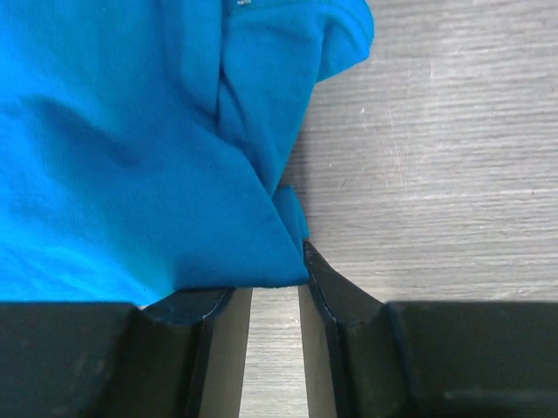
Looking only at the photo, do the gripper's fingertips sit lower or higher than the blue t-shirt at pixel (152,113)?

In the photo, the gripper's fingertips appear lower than the blue t-shirt at pixel (152,113).

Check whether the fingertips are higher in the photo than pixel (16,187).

No.

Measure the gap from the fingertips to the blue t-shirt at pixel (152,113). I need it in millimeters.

73 millimeters from the fingertips.

